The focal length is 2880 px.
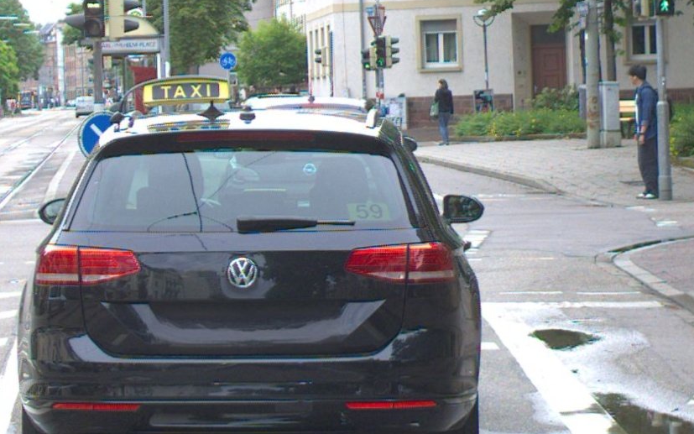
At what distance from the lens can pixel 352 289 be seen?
33.2 feet

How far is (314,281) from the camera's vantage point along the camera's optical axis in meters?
10.1

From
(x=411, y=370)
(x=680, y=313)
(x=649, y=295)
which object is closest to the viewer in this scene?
(x=411, y=370)

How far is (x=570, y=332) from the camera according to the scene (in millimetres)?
18950

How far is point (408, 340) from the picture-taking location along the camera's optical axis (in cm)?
1012

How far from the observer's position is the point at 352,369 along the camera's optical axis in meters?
10.1

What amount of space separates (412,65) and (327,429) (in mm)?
68999

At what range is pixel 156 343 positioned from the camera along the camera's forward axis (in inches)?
397

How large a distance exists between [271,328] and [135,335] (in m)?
0.48

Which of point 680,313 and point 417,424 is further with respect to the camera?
point 680,313

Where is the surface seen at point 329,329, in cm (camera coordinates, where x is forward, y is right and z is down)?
(996, -6, 39)

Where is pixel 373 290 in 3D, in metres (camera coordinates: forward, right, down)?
(10.18, 0.09, 0.26)

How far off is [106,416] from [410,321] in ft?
3.68

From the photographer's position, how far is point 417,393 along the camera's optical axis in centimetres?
1010

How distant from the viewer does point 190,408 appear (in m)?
10.1

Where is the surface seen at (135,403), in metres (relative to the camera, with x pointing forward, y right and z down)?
(10.03, -0.74, 0.64)

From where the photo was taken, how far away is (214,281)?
397 inches

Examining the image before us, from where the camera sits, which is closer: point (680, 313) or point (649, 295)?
point (680, 313)

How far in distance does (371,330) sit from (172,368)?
2.35 ft

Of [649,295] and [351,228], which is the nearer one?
[351,228]

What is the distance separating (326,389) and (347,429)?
0.52ft

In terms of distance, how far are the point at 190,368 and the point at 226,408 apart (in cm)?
33

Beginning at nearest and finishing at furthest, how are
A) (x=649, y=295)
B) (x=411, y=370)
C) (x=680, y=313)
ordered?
(x=411, y=370), (x=680, y=313), (x=649, y=295)
